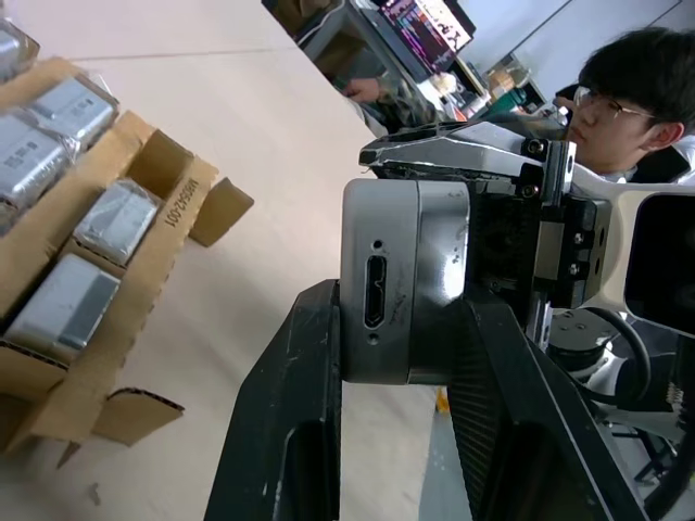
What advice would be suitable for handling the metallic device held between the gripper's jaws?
Grip firmly without scratching the casing.

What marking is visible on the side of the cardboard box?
Printed dark characters, including digits.

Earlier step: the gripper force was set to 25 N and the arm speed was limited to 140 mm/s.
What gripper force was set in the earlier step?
25 N

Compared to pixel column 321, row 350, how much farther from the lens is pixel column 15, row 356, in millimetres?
About 68 millimetres.

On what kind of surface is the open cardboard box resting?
A smooth, pale, beige surface.

